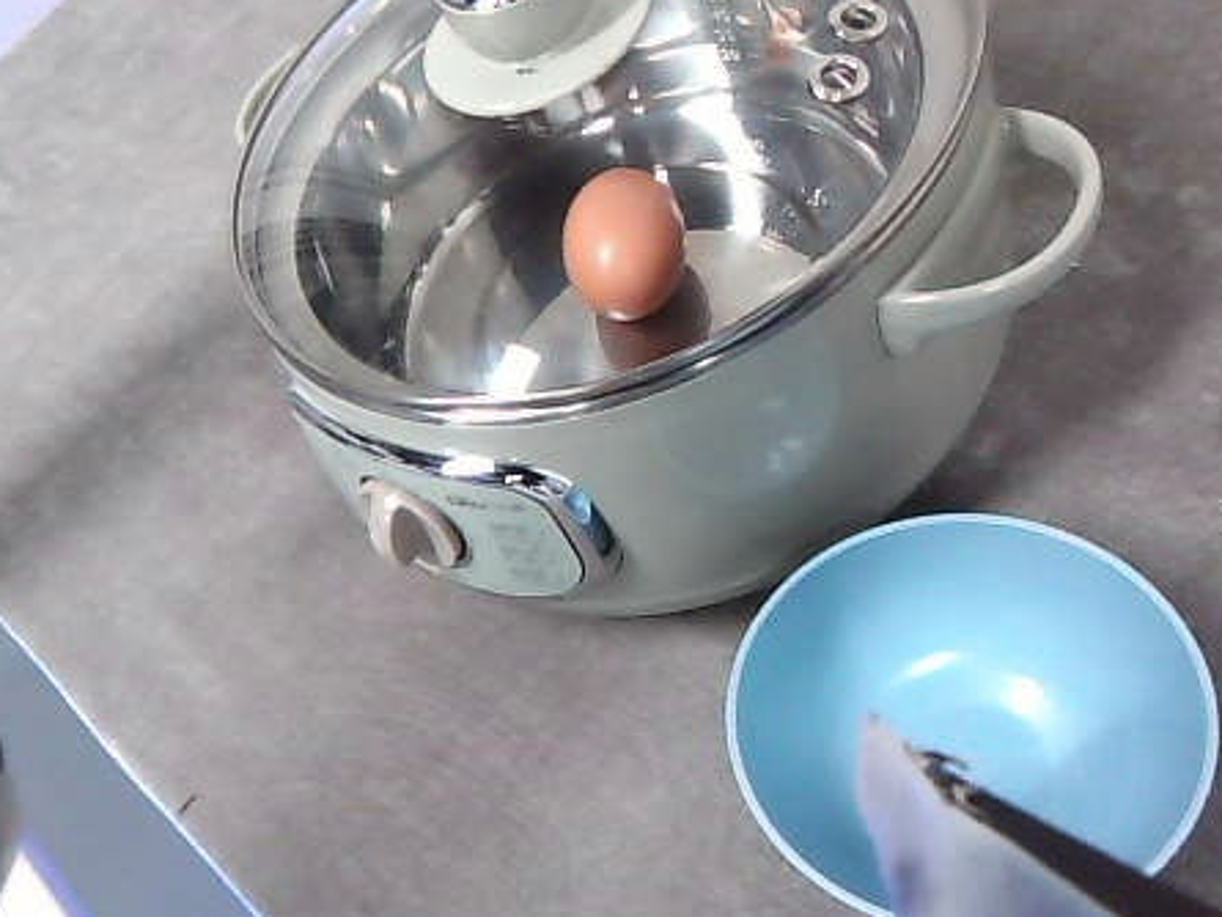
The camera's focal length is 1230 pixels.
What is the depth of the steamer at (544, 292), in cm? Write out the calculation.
Physical size ≈ 23.0 cm
Endpoints: (305, 438), (986, 25)
Apparent size = sqrt((986 - 305)^2 + (438 - 25)^2) = 796 px
Distance from the camera = focal length * physical size / apparent size = 1230 * 23.0 / 796 = 35.5 cm
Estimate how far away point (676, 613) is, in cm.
44.1
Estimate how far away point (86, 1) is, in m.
0.843
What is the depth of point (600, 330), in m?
0.480
